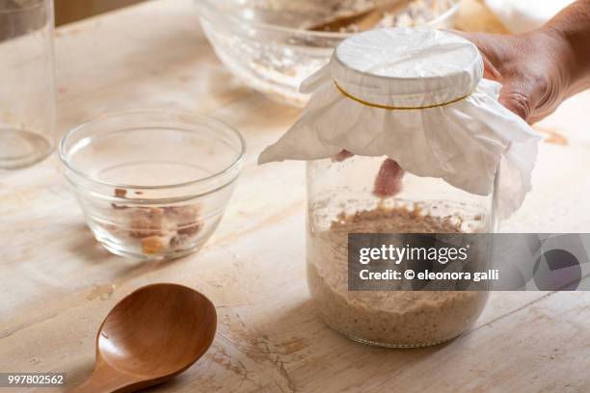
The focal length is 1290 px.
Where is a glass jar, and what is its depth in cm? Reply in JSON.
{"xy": [386, 216], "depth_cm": 81.8}
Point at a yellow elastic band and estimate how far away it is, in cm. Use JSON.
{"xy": [392, 107], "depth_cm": 74.2}
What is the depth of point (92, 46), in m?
1.193
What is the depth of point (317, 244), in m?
0.820
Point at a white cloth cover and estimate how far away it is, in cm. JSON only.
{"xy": [415, 132], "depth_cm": 74.5}
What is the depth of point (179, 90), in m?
1.124
